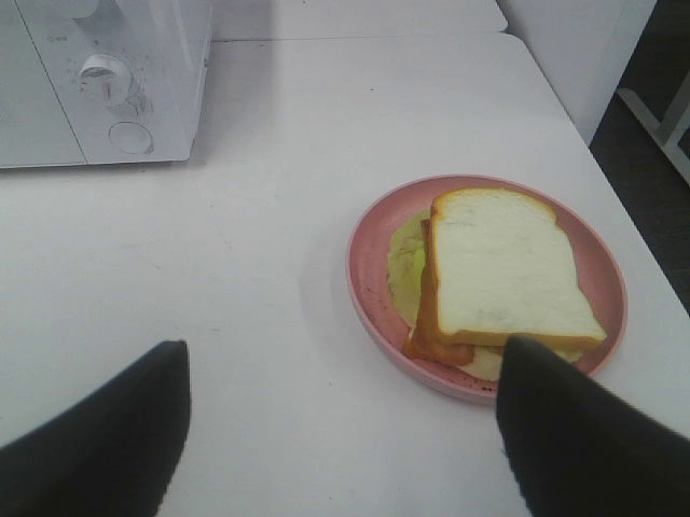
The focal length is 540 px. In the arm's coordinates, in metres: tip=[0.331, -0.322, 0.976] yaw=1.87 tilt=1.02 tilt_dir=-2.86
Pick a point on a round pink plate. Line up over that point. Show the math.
Round pink plate: at (367, 284)
Where the gripper would land: below the image
Gap right in the image ≈ 0.030 m
Gap up in the image ≈ 0.180 m
Image right, in the arm's axes = (cos(yaw), sin(yaw)) = (cos(1.87), sin(1.87)) = (-0.295, 0.956)
Image up, in the arm's axes = (-sin(yaw), cos(yaw)) = (-0.956, -0.295)
Move = gap right × image right + gap up × image up = 0.030 × (-0.295, 0.956) + 0.180 × (-0.956, -0.295) = (-0.181, -0.024) m
New position = tip + move = (0.331, -0.322) + (-0.181, -0.024) = (0.150, -0.346) m
Length of the move = √((-0.181)² + (-0.024)²) = 0.183 m
Lined up already (within 0.02 m)? 0.183 ≥ 0.02, so no
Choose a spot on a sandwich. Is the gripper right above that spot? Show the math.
Sandwich: at (501, 270)
Where the gripper would land: below the image
Gap right in the image ≈ 0.122 m
Gap up in the image ≈ 0.164 m
Image right, in the arm's axes = (cos(yaw), sin(yaw)) = (cos(1.87), sin(1.87)) = (-0.295, 0.956)
Image up, in the arm's axes = (-sin(yaw), cos(yaw)) = (-0.956, -0.295)
Move = gap right × image right + gap up × image up = 0.122 × (-0.295, 0.956) + 0.164 × (-0.956, -0.295) = (-0.193, 0.068) m
New position = tip + move = (0.331, -0.322) + (-0.193, 0.068) = (0.138, -0.254) m
Length of the move = √((-0.193)² + 0.068²) = 0.205 m
Lined up (within 0.02 m)? 0.205 ≥ 0.02, so no
